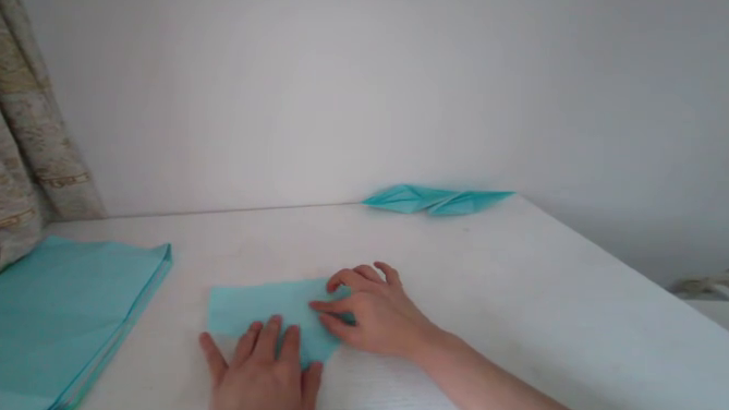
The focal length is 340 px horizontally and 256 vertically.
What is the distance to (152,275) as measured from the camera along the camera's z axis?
1.405 ft

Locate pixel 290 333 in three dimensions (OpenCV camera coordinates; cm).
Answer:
(-8.4, 18.7, 38.5)

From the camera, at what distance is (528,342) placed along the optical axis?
429 mm

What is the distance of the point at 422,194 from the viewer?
2.210 ft

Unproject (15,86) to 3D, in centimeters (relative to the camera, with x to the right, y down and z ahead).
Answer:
(-41.3, -18.5, 30.8)

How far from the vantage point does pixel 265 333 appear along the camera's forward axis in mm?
368

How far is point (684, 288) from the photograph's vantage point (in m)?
1.291

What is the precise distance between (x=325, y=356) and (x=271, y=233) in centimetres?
24.9

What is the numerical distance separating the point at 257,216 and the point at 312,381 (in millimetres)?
346

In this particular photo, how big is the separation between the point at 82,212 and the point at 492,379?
2.115ft

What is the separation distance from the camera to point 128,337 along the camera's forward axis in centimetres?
35.7

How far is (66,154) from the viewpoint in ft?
1.358

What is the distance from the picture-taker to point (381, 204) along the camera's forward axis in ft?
2.170

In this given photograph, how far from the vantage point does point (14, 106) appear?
12.72 inches

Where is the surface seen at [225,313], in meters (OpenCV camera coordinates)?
(-0.168, 0.174, 0.400)
